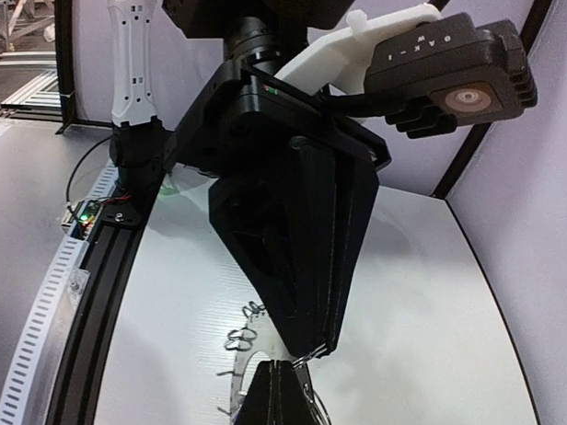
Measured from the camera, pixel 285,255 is 0.137 meters away.
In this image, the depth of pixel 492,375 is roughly 0.421 meters.
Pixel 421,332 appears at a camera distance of 0.464 meters.
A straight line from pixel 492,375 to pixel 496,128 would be 0.583 meters long.
